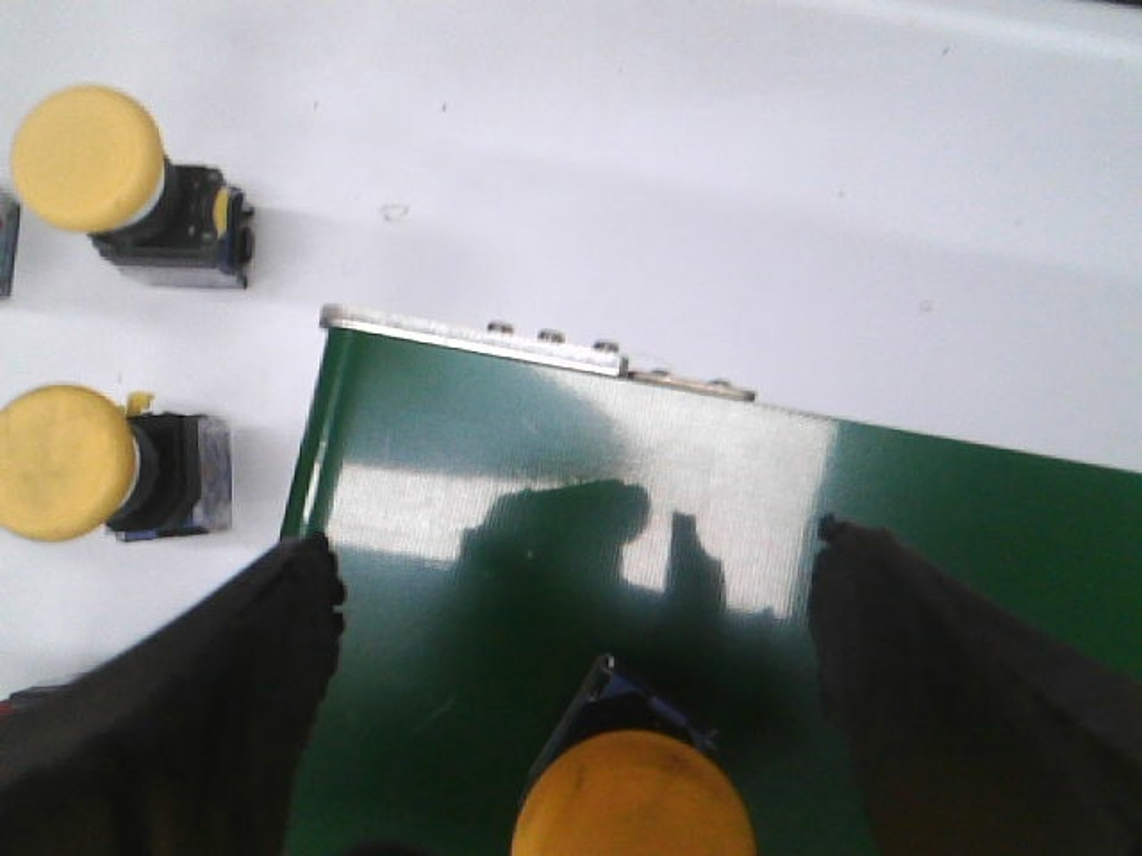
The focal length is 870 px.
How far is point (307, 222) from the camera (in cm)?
29.7
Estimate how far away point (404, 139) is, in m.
0.302
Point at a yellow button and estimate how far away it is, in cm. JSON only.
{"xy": [90, 147], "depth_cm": 22.2}
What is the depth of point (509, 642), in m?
0.211
